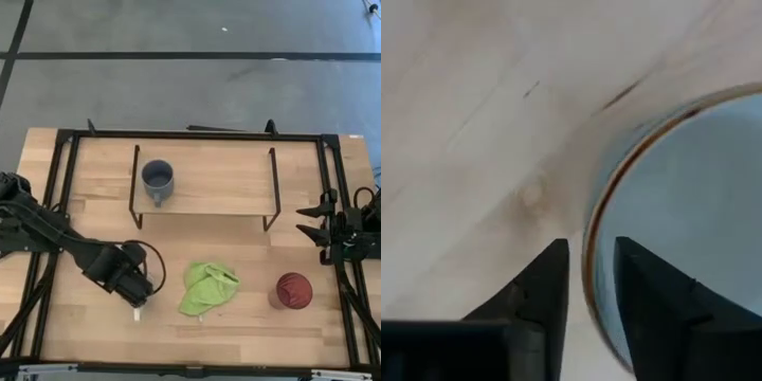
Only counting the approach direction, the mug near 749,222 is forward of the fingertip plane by 6 cm.
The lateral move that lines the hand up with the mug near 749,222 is 9 cm to the right.
